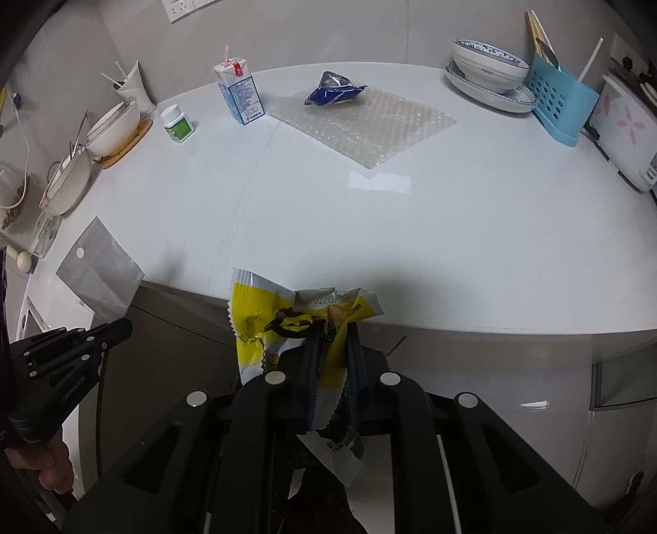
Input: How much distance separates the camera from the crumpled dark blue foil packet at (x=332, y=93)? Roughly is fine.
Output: Approximately 29 cm
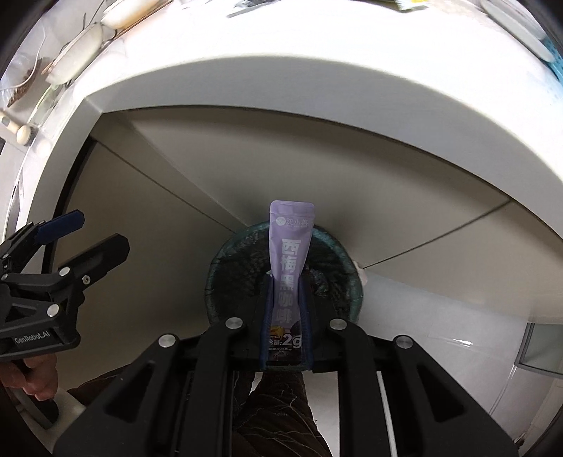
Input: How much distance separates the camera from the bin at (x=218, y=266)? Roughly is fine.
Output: Approximately 40 cm
